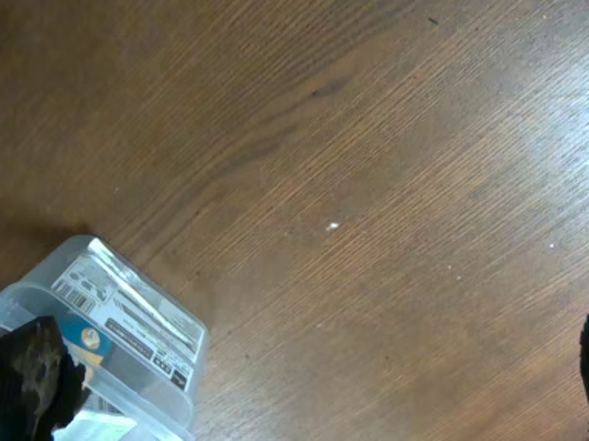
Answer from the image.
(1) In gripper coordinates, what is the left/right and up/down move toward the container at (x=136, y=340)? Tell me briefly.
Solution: Shift 9.2 cm to the left and 12.8 cm down.
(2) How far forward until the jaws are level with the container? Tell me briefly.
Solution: Something like 13.2 cm.
